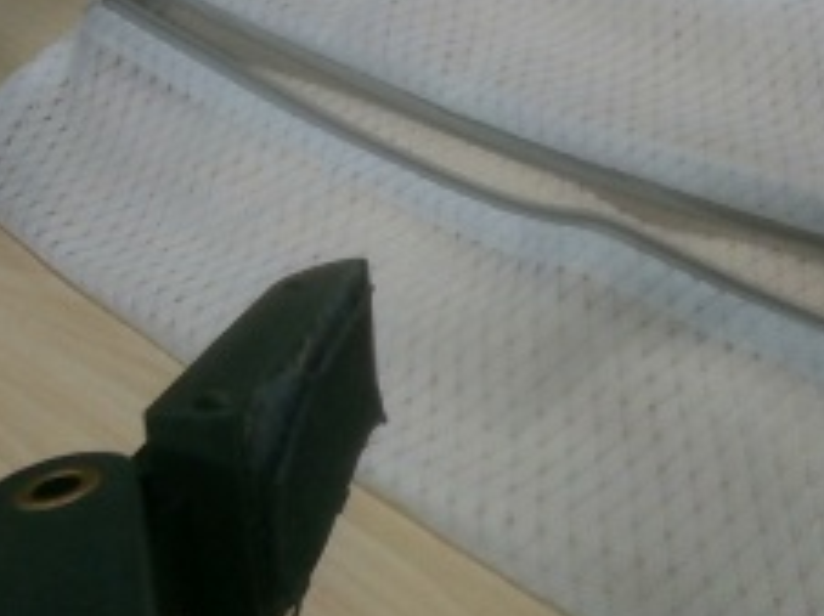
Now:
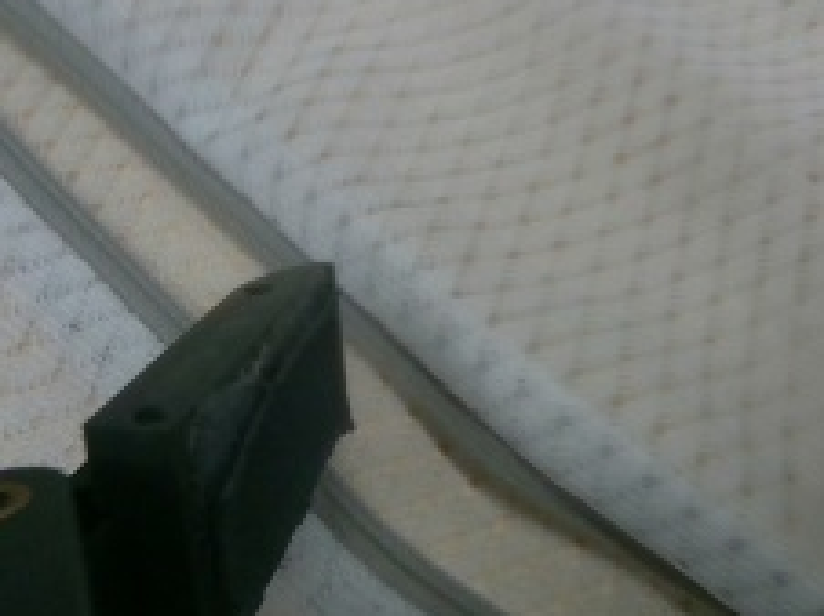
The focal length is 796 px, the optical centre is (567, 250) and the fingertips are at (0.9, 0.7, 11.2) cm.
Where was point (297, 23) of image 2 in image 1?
[485, 38]
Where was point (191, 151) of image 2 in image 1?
[447, 110]
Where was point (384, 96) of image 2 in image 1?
[540, 59]
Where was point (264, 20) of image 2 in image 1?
[468, 40]
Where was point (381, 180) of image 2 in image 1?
[551, 92]
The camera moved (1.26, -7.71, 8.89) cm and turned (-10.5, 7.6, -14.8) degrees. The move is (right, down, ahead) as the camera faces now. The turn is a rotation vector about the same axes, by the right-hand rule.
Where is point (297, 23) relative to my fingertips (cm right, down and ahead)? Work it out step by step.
Match in image 1: (485, 38)
Lens distortion: small
Without the rotation = (485, 38) rotated by (10.5, -7.6, 14.8) degrees = (450, -163)
Shift in y = -163 − 23 = -186 px
Pixels from centre = -163 − 250 = -413 px
Depth = (focal length × move down − pixels from centre × move ahead) / shift = (796 × (-7.71) − (-413) × 8.89) / (-186) = (-6137.16 − (-3671.57)) / (-186) = -2465.59 / (-186) = 13.3 cm
Right of the camera = (x − centre x) × depth / focal length = (297 − 567) × 13.3 / 796 = -4.5 cm
Down from the camera = (y − centre y) × depth / focal length = (23 − 250) × 13.3 / 796 = -3.8 cm
Offset = (right, down, depth) − fingertips = (-4.5, -3.8, 13.3) − (0.9, 0.7, 11.2) = (-5.4, -4.5, 2.1) cm
Is that point where the fingertips would close? no
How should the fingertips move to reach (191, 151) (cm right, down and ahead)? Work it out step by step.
Match in image 1: (447, 110)
Lens distortion: small
Without the rotation = (447, 110) rotated by (10.5, -7.6, 14.8) degrees = (391, -95)
Shift in y = -95 − 151 = -246 px
Pixels from centre = -95 − 250 = -345 px
Depth = (focal length × move down − pixels from centre × move ahead) / shift = (796 × (-7.71) − (-345) × 8.89) / (-246) = (-6137.16 − (-3067.05)) / (-246) = -3070.11 / (-246) = 12.5 cm
Right of the camera = (x − centre x) × depth / focal length = (191 − 567) × 12.5 / 796 = -5.9 cm
Down from the camera = (y − centre y) × depth / focal length = (151 − 250) × 12.5 / 796 = -1.6 cm
Offset = (right, down, depth) − fingertips = (-5.9, -1.6, 12.5) − (0.9, 0.7, 11.2) = (-6.8, -2.3, 1.3) cm
Is that point where the fingertips would close? no
